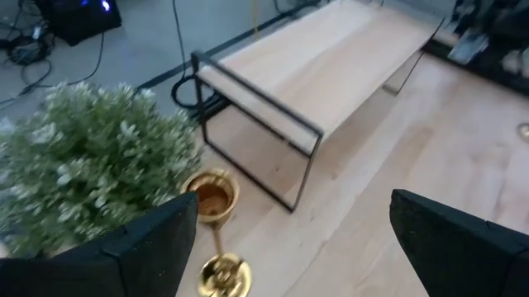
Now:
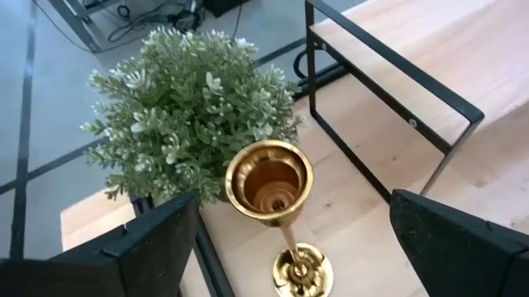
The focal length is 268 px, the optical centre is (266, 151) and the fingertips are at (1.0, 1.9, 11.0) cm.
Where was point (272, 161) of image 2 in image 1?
[206, 184]
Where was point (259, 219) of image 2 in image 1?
[204, 223]
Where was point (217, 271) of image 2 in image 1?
out of view
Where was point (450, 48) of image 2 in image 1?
[301, 86]
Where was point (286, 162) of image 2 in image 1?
[217, 183]
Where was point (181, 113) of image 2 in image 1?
[101, 160]
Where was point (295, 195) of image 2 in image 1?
[225, 204]
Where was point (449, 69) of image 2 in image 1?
[302, 101]
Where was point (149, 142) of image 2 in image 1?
[67, 191]
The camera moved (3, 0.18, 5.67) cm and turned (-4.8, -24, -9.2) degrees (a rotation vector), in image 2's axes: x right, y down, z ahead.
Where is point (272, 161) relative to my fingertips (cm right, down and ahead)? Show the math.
In image 1: (206, 184)
Lens distortion: small
Without the rotation = (206, 184) rotated by (4.8, 24, 9.2) degrees = (317, 160)
Shift in x = 317 - 272 = 45 px
Pixels from centre = 317 - 266 = 51 px
Depth = (focal length × move right - pixels from centre × move ahead) / shift = (268 × 3 - 51 × 5.67) / 45 = (804 - 289.17) / 45 = 514.83 / 45 = 11.4 cm
Right of the camera = (x - centre x) × depth / focal length = (272 - 266) × 11.4 / 268 = 0.3 cm
Down from the camera = (y - centre y) × depth / focal length = (161 - 151) × 11.4 / 268 = 0.4 cm
From the fingertips = (right, down, depth) - fingertips = (0.3, 0.4, 11.4) - (1.0, 1.9, 11.0) = (-0.7, -1.5, 0.4) cm
Between the fingers? maybe
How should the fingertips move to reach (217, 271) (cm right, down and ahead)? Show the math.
In image 1: out of view, so can't triangulate
Depth by eye ≈ 30.5 cm
Right of the camera = (x - centre x) × depth / focal length = (217 - 266) × 30.5 / 268 = -5.6 cm
Down from the camera = (y - centre y) × depth / focal length = (271 - 151) × 30.5 / 268 = 13.7 cm
From the fingertips = (right, down, depth) - fingertips = (-5.6, 13.7, 30.5) - (1.0, 1.9, 11.0) = (-6.6, 11.8, 19.5) cm
Between the fingers? no
